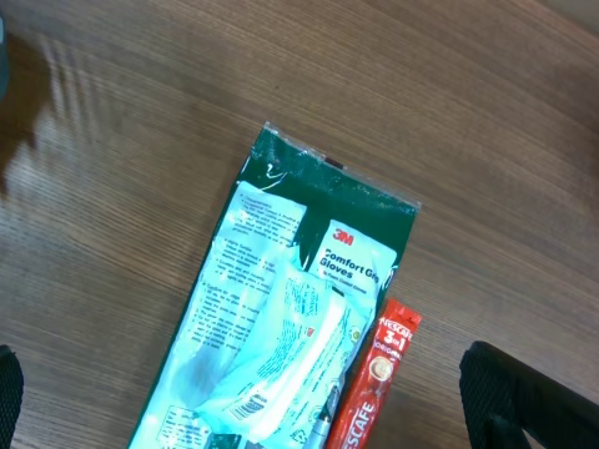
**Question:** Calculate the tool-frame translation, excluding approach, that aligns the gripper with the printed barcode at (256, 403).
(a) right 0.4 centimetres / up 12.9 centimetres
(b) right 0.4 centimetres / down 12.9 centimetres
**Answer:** (b) right 0.4 centimetres / down 12.9 centimetres

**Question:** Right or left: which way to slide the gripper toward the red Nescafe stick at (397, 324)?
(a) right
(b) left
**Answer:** (a) right

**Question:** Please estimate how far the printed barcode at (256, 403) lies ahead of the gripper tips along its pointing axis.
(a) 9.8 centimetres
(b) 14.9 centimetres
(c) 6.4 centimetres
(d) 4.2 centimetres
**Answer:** (a) 9.8 centimetres

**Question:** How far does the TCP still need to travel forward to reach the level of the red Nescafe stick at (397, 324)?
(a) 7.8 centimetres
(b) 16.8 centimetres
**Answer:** (b) 16.8 centimetres

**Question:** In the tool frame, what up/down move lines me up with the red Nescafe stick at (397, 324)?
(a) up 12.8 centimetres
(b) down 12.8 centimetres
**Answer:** (b) down 12.8 centimetres

